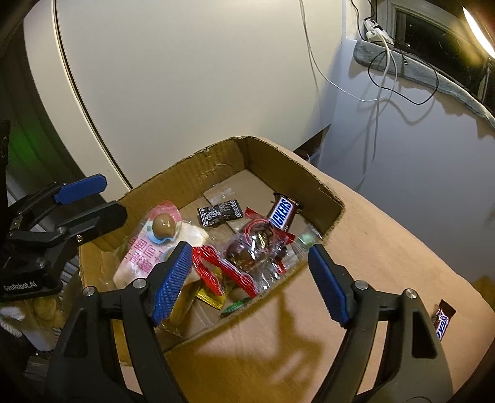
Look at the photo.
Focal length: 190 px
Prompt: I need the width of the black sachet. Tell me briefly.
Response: Approximately 1.0 inches.

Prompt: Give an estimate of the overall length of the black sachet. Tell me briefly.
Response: I'd put the black sachet at 2.1 inches.

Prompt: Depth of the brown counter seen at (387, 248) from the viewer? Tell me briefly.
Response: Close to 7.1 inches.

